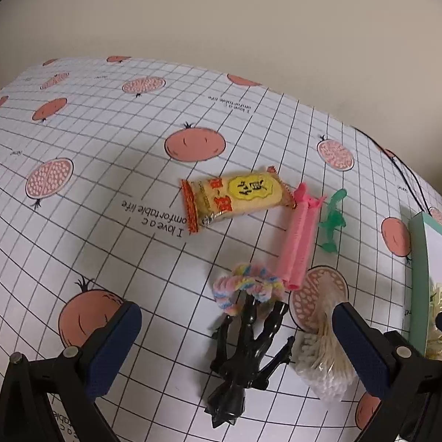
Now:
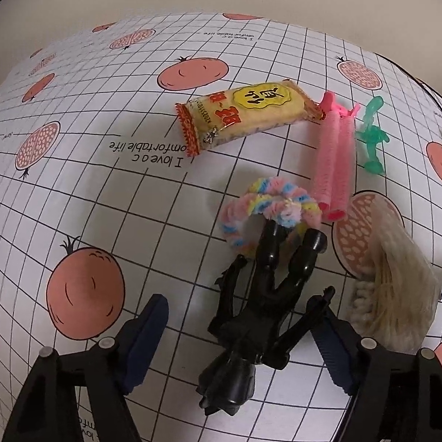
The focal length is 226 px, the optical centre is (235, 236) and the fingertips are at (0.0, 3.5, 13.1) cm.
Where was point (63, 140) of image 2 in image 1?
[77, 184]
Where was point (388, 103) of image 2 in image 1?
[355, 183]
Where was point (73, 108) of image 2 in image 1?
[86, 151]
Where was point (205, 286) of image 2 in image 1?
[196, 331]
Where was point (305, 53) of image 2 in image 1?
[292, 131]
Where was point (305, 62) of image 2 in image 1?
[290, 142]
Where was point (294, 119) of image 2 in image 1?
[272, 206]
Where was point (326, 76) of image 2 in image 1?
[305, 158]
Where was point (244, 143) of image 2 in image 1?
[231, 222]
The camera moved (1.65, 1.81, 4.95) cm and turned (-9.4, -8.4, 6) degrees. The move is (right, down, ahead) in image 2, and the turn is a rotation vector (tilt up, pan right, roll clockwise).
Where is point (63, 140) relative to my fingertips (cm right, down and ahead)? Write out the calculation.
Same point in image 1: (77, 184)
Lens distortion: too large to triangulate
Estimated depth ≈ 14.8 cm
Right of the camera ≈ -15.7 cm
Down from the camera ≈ -8.8 cm
Offset = (right, down, depth) - fingertips = (-15.7, -8.8, 14.8) - (0.0, 3.5, 13.1) = (-15.7, -12.3, 1.7) cm
Between the fingers? no
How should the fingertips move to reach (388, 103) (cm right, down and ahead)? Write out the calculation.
Same point in image 1: (355, 183)
Lens distortion: too large to triangulate
Estimated depth ≈ 17.1 cm
Right of the camera ≈ 16.6 cm
Down from the camera ≈ -14.6 cm
Offset = (right, down, depth) - fingertips = (16.6, -14.6, 17.1) - (0.0, 3.5, 13.1) = (16.6, -18.1, 4.0) cm
Between the fingers? no
